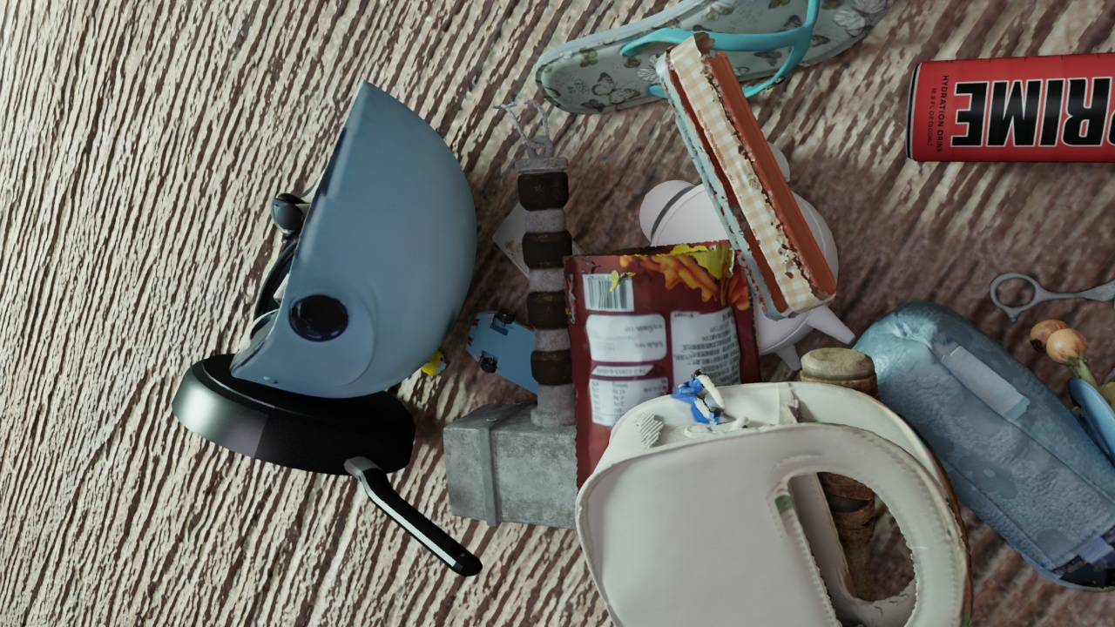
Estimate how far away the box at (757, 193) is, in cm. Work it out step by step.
Endpoints: (677, 45), (808, 311)
Real size ≈ 18.2 cm
Size in pixels = √((808 - 677)² + (311 - 45)²) = 297 px
Focal length ≈ 800 px
Depth = focal length · real size / size in pixels = 800 · 18.2 / 297 = 49.0 cm
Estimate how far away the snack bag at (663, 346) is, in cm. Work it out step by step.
Endpoints: (579, 255), (579, 487)
Real size ≈ 15.2 cm
Size in pixels = 487 - 255 = 232 px
Depth = focal length · real size / size in pixels = 800 · 15.2 / 232 = 52.4 cm
